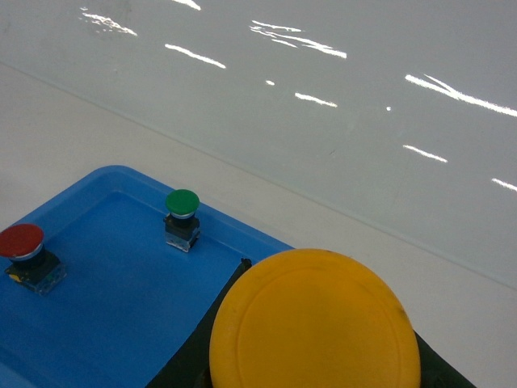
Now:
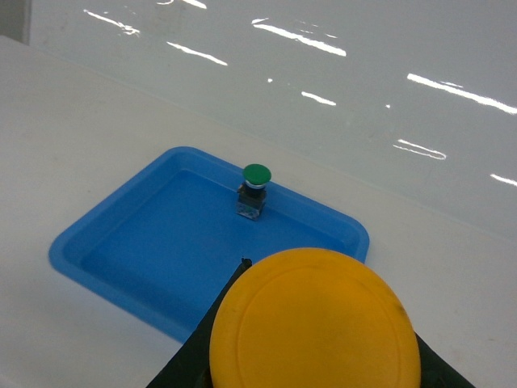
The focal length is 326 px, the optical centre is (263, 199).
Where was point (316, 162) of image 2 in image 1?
[292, 175]
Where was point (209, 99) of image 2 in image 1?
[178, 106]
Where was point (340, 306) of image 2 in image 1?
on the gripper
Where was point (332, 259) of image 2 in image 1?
on the gripper
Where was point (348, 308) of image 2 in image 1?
on the gripper
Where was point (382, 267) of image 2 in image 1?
hidden
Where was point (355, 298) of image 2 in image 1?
on the gripper
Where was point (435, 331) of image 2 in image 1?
hidden
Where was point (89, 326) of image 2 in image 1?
out of view
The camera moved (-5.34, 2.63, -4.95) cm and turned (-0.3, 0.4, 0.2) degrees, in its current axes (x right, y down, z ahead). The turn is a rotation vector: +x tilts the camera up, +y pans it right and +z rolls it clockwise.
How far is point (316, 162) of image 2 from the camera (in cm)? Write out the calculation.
Same point in image 1: (292, 175)
Lens distortion: small
With the camera's turn undone = (292, 175) rotated by (0.3, -0.4, -0.2) degrees = (290, 173)
Shift in x = 290 - 316 = -26 px
Pixels from centre = 290 - 263 = 27 px
Depth = (focal length * move right - pixels from centre * move ahead) / shift = (326 * (-5.34) - 27 * (-4.95)) / (-26) = (-1740.84 - (-133.65)) / (-26) = -1607.19 / (-26) = 61.8 cm
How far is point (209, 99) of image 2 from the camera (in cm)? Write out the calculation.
Same point in image 1: (178, 106)
Lens distortion: small
With the camera's turn undone = (178, 106) rotated by (0.3, -0.4, -0.2) degrees = (175, 104)
Shift in x = 175 - 209 = -34 px
Pixels from centre = 175 - 263 = -88 px
Depth = (focal length * move right - pixels from centre * move ahead) / shift = (326 * (-5.34) - (-88) * (-4.95)) / (-34) = (-1740.84 - 435.6) / (-34) = -2176.44 / (-34) = 64.0 cm
